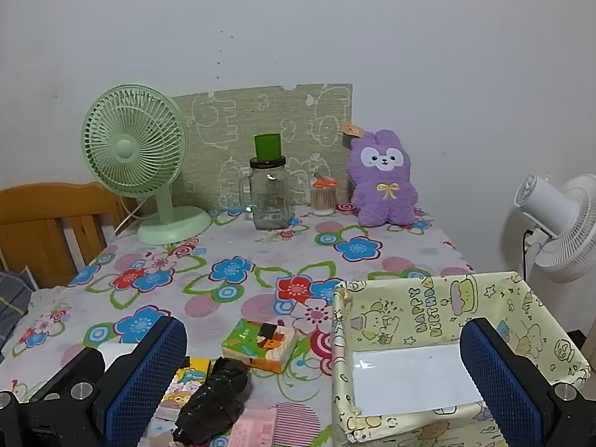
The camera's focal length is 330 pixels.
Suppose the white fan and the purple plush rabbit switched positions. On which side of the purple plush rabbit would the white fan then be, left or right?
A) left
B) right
A)
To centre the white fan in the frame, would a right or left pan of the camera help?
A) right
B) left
A)
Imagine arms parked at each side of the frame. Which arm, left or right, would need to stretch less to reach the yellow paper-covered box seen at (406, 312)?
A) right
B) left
A)
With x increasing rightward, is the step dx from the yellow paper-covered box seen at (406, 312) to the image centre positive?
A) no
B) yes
A)
